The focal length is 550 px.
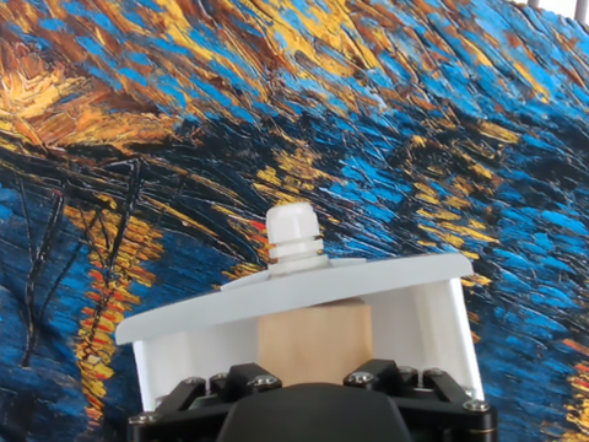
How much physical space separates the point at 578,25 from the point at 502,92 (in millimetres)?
86

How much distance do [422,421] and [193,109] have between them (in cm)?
36.9

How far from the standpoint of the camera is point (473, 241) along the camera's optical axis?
1.491 feet

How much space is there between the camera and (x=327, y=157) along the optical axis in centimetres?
45.8

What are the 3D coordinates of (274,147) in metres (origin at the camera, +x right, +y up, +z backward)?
(-0.017, 0.060, -0.459)

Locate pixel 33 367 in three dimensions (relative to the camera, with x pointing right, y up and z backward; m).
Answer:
(-0.208, -0.117, -0.451)

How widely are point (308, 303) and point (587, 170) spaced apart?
0.32 m

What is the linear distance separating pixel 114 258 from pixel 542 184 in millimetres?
357

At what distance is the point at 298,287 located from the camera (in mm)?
265

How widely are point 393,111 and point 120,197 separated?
23.4cm

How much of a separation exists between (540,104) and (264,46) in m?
0.23

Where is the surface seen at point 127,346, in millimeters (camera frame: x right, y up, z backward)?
(-134, -101, -451)

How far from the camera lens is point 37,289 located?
452mm

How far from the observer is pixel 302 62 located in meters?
0.46

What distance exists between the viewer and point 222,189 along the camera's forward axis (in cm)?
45.6

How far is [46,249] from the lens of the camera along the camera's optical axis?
0.46 metres

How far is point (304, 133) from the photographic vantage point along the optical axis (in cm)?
45.9

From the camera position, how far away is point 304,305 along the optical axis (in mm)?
263
